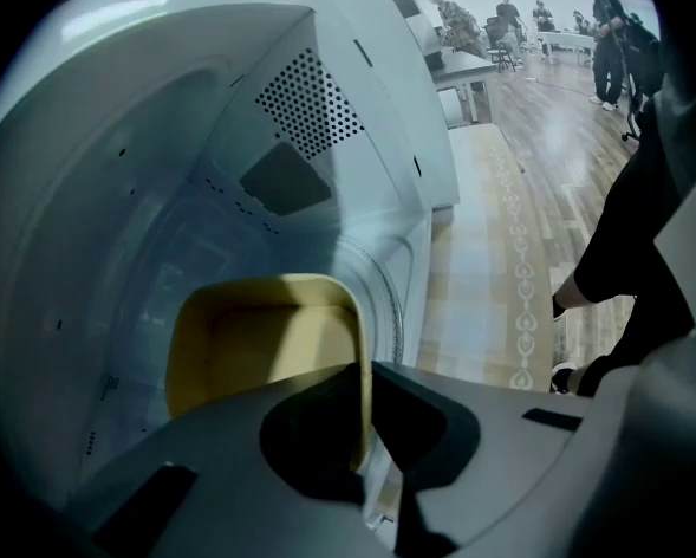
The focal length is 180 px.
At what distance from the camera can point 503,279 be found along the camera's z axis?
14.0cm

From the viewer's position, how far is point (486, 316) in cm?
13.9

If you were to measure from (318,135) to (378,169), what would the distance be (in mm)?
54

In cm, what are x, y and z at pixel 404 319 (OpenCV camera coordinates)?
(4.8, 3.5, 14.5)

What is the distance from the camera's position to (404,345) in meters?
0.137

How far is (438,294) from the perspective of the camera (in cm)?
17.3

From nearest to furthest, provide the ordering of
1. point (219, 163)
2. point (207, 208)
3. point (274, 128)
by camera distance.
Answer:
point (274, 128), point (219, 163), point (207, 208)

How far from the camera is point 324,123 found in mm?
102

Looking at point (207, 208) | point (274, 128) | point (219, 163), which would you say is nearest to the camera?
point (274, 128)

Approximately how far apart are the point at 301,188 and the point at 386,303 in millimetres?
142

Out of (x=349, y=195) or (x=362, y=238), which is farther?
(x=362, y=238)

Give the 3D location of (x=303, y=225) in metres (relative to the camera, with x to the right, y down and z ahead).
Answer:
(-0.061, -0.072, 0.232)

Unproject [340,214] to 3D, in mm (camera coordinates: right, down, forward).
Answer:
(-8, -73, 195)

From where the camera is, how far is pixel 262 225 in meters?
0.253

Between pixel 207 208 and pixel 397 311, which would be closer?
pixel 397 311

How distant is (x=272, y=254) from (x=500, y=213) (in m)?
0.327

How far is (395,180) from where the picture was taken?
13.7 cm

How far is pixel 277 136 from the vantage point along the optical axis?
0.117 metres

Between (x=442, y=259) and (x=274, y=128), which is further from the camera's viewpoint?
(x=442, y=259)

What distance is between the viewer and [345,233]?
0.213 metres

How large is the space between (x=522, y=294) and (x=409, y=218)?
0.136 m

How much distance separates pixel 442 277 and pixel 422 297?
47 millimetres

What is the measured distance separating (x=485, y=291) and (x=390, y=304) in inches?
3.82
